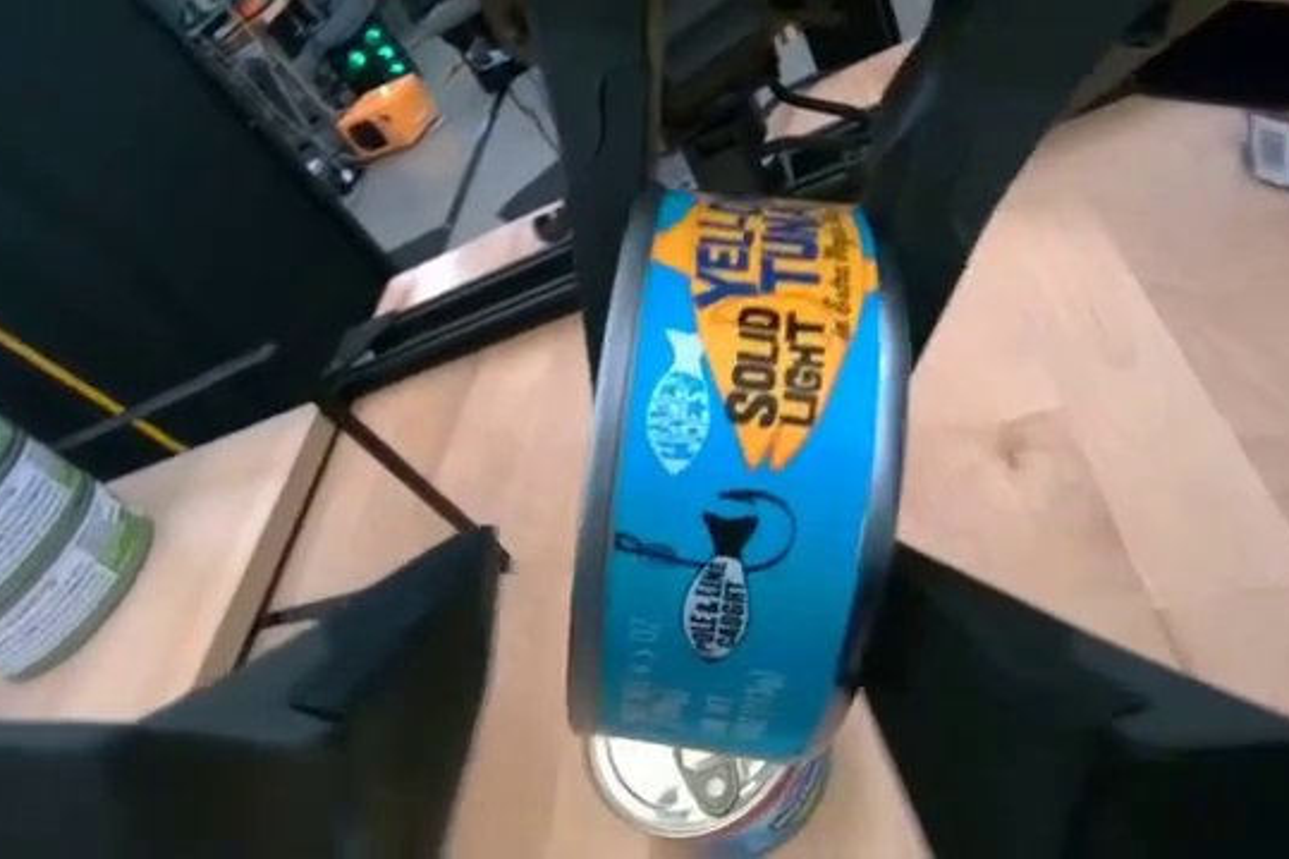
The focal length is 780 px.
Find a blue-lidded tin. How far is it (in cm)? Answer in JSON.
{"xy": [747, 443], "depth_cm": 8.3}
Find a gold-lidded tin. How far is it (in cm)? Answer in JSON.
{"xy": [725, 802], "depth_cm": 25.4}
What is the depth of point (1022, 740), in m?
0.067
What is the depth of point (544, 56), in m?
0.102
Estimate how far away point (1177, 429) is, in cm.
29.7
